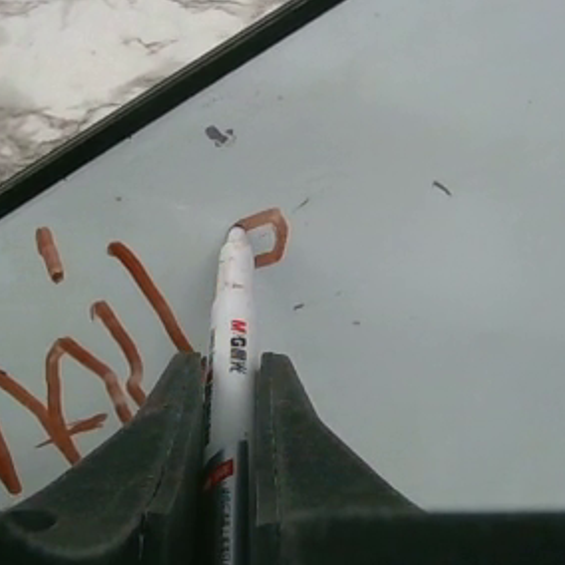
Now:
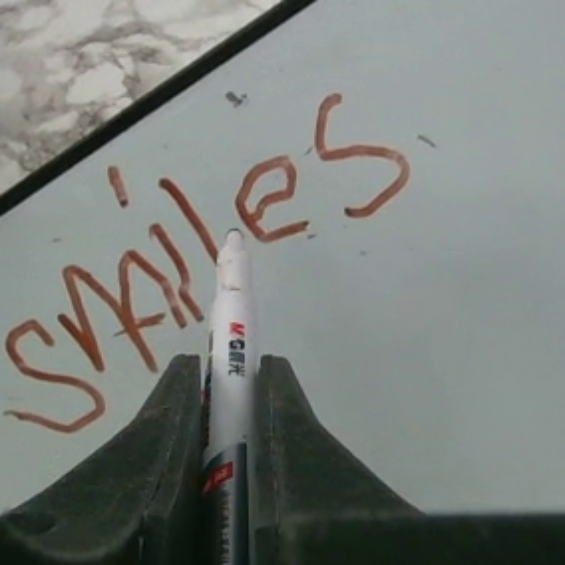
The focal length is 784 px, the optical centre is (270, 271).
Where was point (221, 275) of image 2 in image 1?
moved
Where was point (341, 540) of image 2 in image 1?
on the gripper
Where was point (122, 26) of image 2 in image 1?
out of view
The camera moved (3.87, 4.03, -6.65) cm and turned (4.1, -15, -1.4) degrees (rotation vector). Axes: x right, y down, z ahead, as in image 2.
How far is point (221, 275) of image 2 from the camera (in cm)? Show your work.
In image 1: it moved, so can't triangulate
Depth by eye ≈ 16.8 cm
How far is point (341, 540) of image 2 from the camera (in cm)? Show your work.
In image 1: it moves with the camera, so can't triangulate
Depth by eye ≈ 3.5 cm
